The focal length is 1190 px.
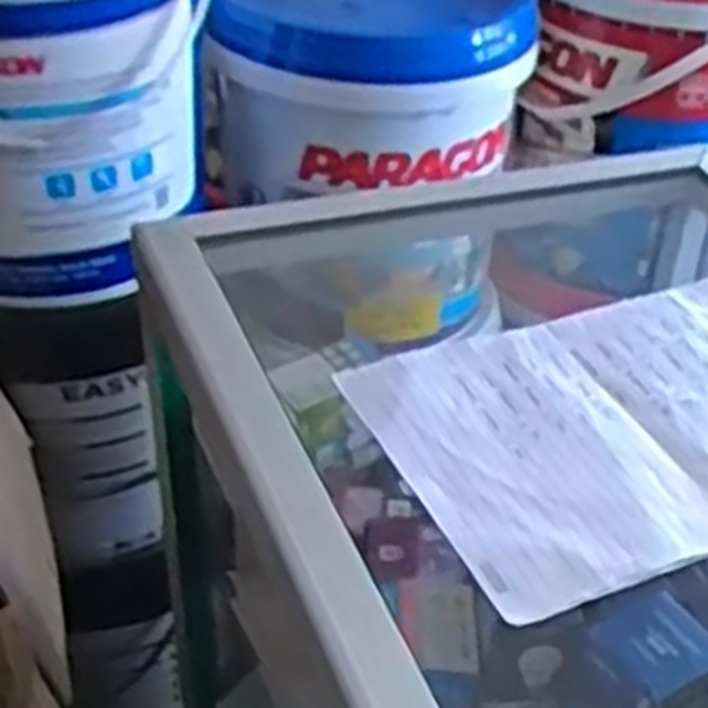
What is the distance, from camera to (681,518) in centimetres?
52.3

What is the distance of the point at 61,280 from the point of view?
100.8cm

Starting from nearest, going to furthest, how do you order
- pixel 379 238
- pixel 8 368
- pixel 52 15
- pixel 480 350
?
pixel 480 350
pixel 379 238
pixel 52 15
pixel 8 368

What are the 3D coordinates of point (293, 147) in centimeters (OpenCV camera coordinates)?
(-5.2, -18.3, 112.2)

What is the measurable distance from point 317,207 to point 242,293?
41.1cm

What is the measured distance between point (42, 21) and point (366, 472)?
1.247ft

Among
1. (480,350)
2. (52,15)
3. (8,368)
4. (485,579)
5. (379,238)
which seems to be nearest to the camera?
(485,579)

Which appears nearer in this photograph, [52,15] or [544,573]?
[544,573]

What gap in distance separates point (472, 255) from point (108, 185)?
39.7 cm

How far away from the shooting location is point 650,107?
3.937 feet

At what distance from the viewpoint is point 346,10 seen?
1.202 metres

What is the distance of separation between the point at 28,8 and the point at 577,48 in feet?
1.840

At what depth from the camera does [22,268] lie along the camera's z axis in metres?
0.994

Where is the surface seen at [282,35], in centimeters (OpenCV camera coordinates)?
(-5.7, -26.2, 105.1)

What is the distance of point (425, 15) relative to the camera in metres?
1.240

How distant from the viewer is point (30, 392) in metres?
1.047

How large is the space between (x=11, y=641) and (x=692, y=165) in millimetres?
553

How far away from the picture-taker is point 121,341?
1048mm

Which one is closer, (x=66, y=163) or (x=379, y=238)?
(x=379, y=238)

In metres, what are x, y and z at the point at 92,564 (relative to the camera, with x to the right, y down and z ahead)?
(-0.258, 0.211, 1.193)

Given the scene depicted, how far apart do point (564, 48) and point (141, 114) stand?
467 mm

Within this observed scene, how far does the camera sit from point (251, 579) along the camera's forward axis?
1.170m

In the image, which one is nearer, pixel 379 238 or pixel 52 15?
pixel 379 238
